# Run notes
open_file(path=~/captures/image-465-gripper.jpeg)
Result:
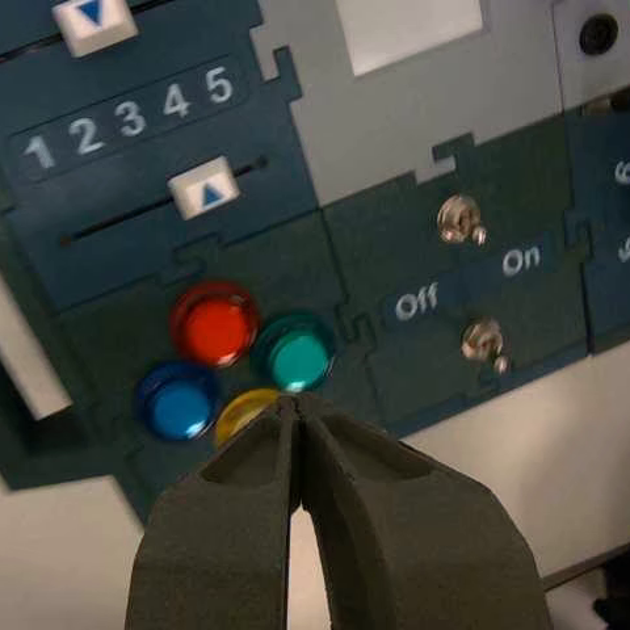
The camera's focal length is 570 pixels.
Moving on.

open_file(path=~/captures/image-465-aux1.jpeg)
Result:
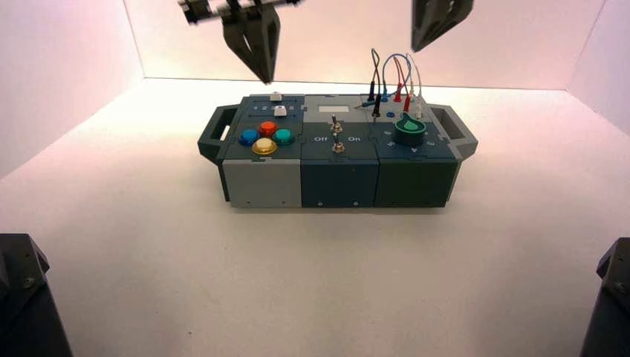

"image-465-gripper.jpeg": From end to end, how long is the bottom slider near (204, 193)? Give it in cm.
2.0 centimeters

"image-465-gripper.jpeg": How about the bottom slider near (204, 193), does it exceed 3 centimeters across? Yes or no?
no

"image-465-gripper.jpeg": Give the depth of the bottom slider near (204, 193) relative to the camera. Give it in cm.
17.5 centimeters

